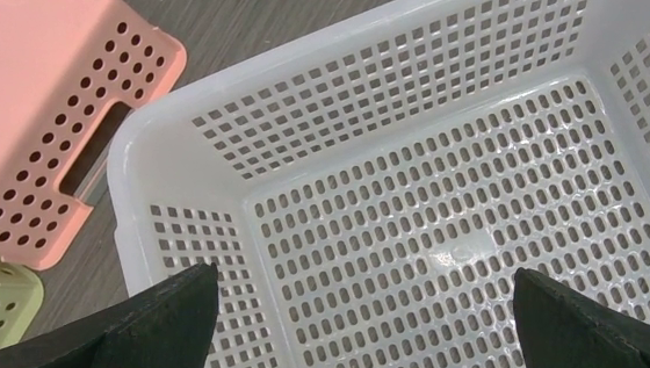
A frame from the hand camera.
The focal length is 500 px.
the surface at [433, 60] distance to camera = 12.1 inches.
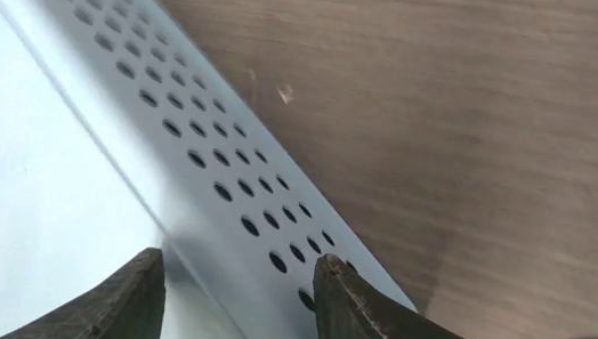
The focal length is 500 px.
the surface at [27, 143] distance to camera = 6.5 inches.
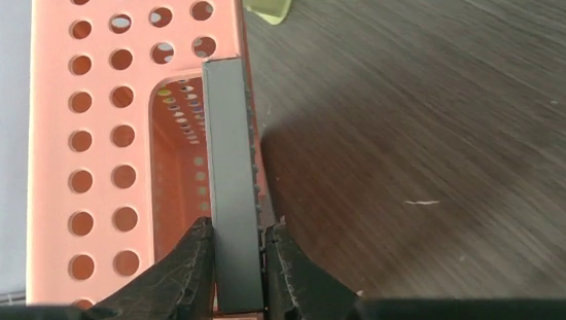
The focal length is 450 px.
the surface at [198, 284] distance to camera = 3.5 inches.
